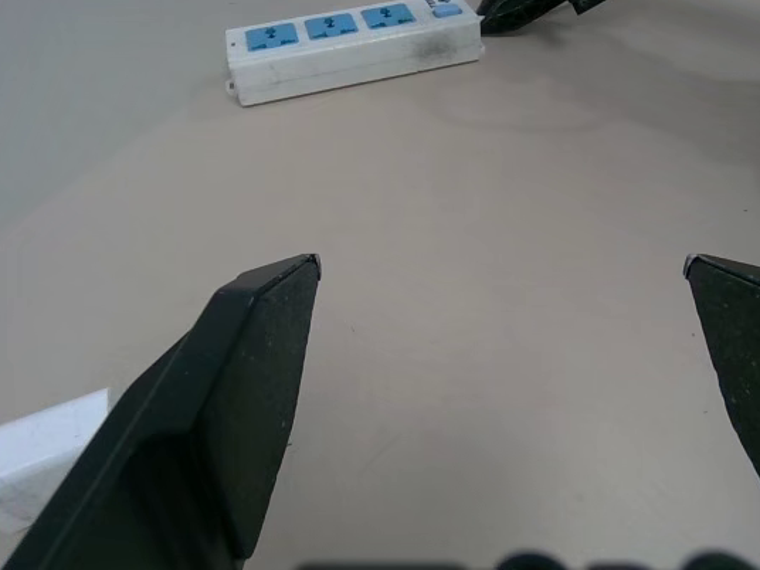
* **measured depth of the strip at pixel [355, 38]:** 365 mm.
* **the strip at pixel [355, 38] tip-to-tip length:** 168 mm.
